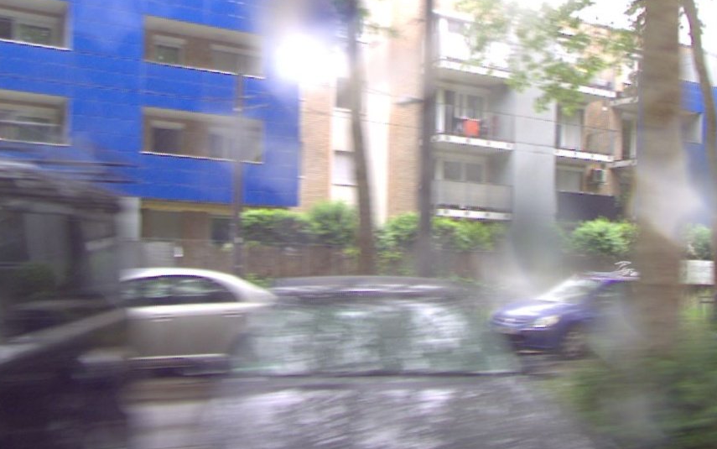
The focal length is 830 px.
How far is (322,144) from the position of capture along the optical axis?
3117cm

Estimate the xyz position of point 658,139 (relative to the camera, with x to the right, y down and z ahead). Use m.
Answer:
(2.19, -0.59, 6.20)

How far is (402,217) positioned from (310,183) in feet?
16.0

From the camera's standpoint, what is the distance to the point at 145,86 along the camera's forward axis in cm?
2588

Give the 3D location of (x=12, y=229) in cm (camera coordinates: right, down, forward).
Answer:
(-153, 2, 358)

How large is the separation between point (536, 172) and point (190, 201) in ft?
48.8

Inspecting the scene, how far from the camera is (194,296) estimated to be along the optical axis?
1128 centimetres

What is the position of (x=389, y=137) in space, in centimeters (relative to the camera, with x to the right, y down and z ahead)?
(120, -330, 3302)

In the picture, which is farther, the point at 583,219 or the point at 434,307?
the point at 583,219

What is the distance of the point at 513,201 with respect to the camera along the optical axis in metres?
34.2

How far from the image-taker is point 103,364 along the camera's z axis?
549cm

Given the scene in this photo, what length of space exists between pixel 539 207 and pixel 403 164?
20.5 ft

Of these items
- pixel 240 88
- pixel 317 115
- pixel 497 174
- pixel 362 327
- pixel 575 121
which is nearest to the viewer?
pixel 362 327

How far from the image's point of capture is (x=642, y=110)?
20.4ft

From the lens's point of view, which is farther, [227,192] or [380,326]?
[227,192]

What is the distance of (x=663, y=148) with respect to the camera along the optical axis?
6.20 metres

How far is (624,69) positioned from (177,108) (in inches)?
917

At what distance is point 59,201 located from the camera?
4.39 meters

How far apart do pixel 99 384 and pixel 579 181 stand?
117ft

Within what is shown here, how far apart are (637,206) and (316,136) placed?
2524 centimetres

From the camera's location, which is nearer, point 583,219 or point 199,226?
point 199,226

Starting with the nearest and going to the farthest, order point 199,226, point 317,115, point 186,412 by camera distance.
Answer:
1. point 186,412
2. point 199,226
3. point 317,115

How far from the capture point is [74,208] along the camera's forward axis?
15.2ft
